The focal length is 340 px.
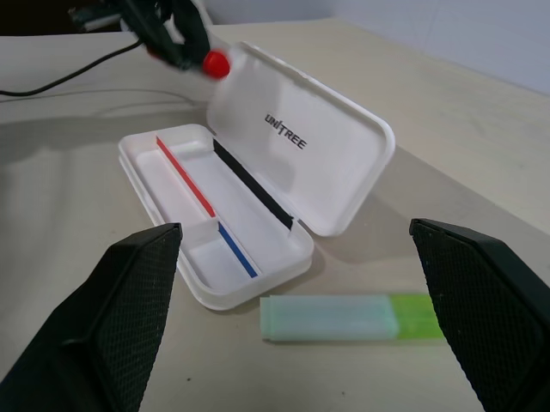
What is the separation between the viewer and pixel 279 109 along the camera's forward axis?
0.878 feet

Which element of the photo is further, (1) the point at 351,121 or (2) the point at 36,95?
(2) the point at 36,95

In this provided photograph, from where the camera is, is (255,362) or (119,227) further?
(119,227)

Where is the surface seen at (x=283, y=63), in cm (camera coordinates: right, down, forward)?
(0.9, -11.1, 26.3)

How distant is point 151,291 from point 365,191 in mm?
159

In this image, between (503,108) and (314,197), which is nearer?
(314,197)

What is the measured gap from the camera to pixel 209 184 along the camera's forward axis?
0.942 ft

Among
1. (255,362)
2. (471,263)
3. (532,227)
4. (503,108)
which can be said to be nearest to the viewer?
(471,263)

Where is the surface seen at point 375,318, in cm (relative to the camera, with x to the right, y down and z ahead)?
(5.9, 6.3, 18.8)

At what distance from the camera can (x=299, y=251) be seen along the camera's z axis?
0.785ft

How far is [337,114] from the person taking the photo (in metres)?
0.226

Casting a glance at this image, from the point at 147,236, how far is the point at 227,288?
5.49 inches

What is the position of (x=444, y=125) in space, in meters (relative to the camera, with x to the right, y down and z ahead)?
(0.223, -0.103, 0.429)

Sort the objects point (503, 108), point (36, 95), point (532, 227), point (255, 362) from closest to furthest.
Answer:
point (255, 362) → point (532, 227) → point (36, 95) → point (503, 108)

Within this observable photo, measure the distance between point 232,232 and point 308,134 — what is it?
91 mm

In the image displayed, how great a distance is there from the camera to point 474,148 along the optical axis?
389mm

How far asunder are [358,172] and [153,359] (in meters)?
0.167

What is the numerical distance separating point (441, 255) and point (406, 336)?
0.392 ft

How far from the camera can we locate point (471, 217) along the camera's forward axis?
286mm

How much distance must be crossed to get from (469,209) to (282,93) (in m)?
0.192

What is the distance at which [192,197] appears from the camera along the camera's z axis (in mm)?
272

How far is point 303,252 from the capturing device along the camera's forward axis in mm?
228

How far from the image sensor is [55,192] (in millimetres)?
264
